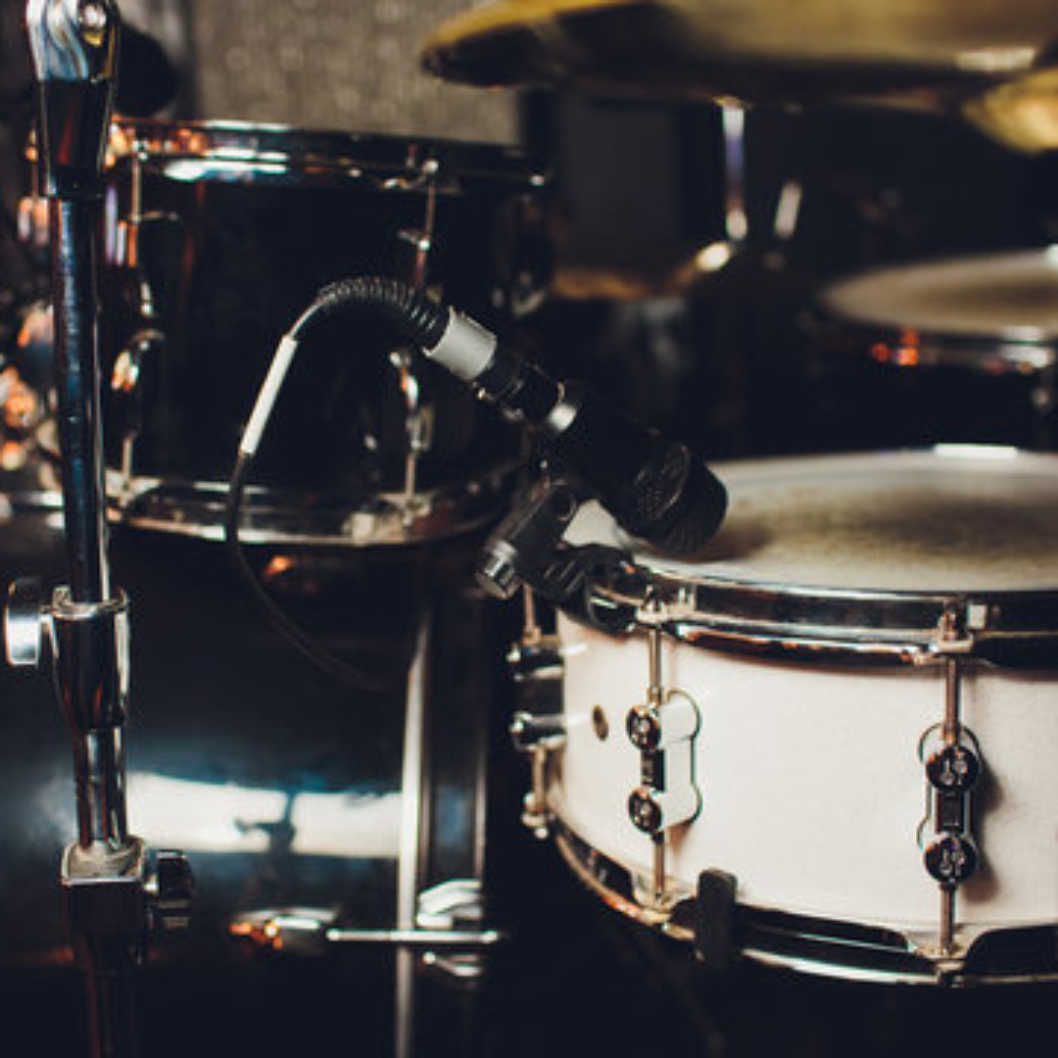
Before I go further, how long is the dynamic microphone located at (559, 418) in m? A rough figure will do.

Best guess, 0.2 meters.

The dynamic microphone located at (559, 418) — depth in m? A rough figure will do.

1.2 meters or so.

